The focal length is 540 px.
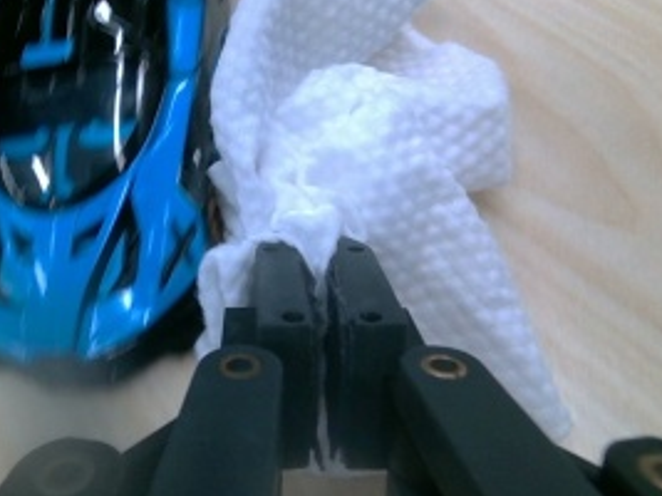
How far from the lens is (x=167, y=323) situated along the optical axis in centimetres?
10.6

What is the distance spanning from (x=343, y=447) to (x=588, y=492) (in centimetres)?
3.2

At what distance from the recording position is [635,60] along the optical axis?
0.138 metres

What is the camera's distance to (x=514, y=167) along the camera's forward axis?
12.7cm

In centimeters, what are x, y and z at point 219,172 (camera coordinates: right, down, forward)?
(-2.0, -1.4, 9.6)

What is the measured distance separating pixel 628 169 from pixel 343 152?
6.9 centimetres

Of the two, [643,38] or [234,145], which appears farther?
[643,38]

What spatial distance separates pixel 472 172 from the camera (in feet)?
0.351

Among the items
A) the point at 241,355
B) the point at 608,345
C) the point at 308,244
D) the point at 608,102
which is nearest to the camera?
the point at 241,355

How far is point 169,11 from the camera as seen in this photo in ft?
0.407

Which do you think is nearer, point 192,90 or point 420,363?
point 420,363

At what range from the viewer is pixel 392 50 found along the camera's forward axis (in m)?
0.124

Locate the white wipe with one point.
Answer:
(368, 110)

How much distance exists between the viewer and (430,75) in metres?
0.116

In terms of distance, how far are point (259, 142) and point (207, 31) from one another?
0.046 metres

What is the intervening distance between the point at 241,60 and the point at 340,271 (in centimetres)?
4.5

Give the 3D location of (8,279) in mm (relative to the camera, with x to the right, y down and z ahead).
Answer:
(-65, 6, 102)

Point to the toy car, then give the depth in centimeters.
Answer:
[73, 137], 11.0 centimeters

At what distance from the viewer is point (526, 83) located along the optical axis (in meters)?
0.138
